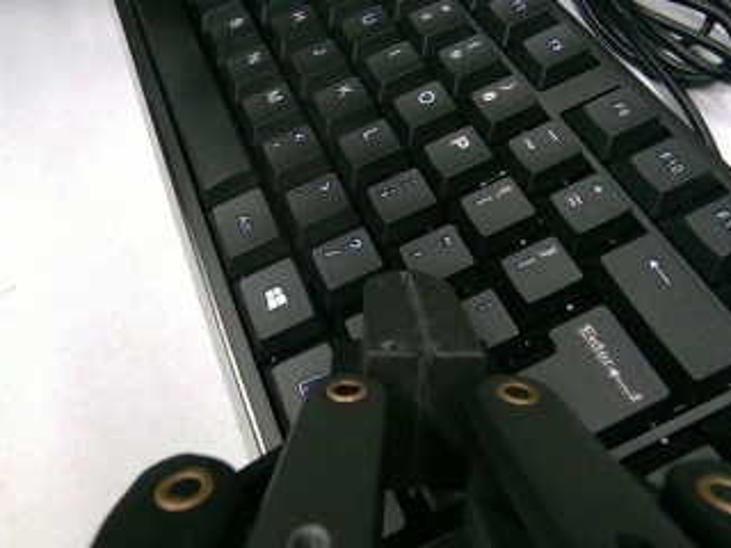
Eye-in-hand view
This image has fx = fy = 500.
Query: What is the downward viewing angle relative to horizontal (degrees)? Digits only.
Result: 64
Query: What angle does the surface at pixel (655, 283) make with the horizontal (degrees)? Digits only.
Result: 1
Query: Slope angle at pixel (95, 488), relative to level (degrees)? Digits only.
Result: 0
